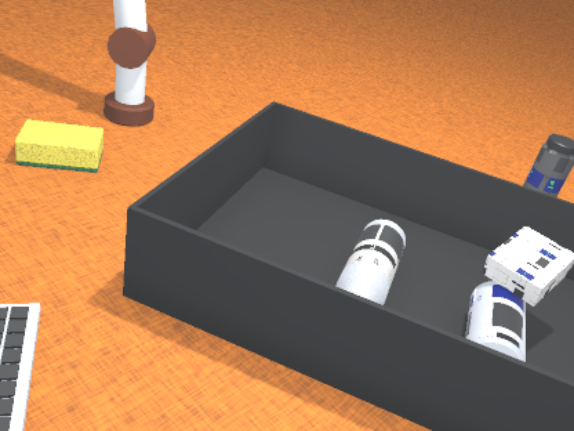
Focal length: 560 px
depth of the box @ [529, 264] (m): 0.667
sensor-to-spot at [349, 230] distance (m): 0.843
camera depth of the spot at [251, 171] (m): 0.907
